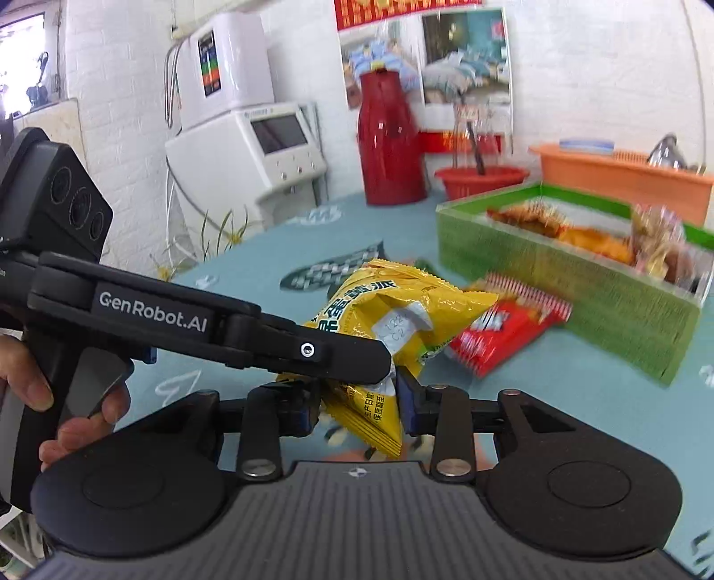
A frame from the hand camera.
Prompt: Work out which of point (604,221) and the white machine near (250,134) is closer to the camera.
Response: point (604,221)

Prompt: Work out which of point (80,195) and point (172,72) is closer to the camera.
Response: point (80,195)

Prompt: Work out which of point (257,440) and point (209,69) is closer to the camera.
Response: point (257,440)

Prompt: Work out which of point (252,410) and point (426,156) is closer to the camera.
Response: point (252,410)

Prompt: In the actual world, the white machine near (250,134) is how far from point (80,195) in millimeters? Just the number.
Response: 636

